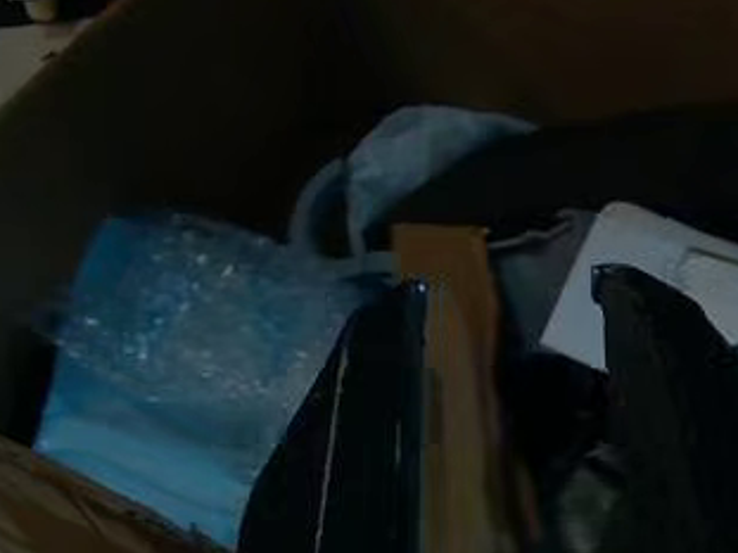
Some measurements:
Would you say the blue bubble-wrap bag at pixel (167, 357) lies more than 0.75 m from where the camera is? (yes/no)
=> no
How far off is the spot at (371, 447) from whoever took this picture in m?
=> The spot at (371, 447) sits about 0.08 m away.
What distance separates the blue bubble-wrap bag at pixel (167, 357) from the spot at (568, 338) in m?
=> approx 0.16 m
Is the spot at (51, 421) more in the foreground than the spot at (691, 262)? (yes/no)
=> no
What's the depth of the spot at (402, 110) in this frame in m?
=> 0.48 m, roughly.
